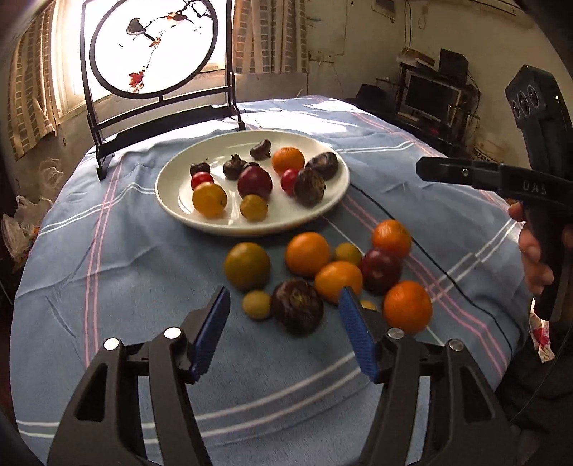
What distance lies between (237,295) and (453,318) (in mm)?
202

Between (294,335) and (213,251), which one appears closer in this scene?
(294,335)

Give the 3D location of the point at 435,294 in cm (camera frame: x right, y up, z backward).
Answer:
(15.1, -5.8, -17.5)

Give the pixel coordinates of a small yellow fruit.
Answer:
(368, 305)

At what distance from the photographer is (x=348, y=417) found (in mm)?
106

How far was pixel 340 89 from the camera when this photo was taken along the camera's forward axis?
1.223 m

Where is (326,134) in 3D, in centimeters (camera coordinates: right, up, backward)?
(10.0, 23.6, -46.9)

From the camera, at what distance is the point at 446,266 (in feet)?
0.643

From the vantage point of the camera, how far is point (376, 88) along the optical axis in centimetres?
107.1

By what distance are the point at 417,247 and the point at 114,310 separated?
32.7 centimetres

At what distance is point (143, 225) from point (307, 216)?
187mm

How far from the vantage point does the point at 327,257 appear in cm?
18.1

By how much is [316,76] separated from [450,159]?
1.367 metres

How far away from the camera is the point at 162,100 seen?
373 mm

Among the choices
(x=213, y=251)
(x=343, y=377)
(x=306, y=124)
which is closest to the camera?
(x=343, y=377)

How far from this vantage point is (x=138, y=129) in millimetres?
383

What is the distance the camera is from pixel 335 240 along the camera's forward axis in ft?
0.746

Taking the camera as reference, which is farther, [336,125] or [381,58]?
[381,58]
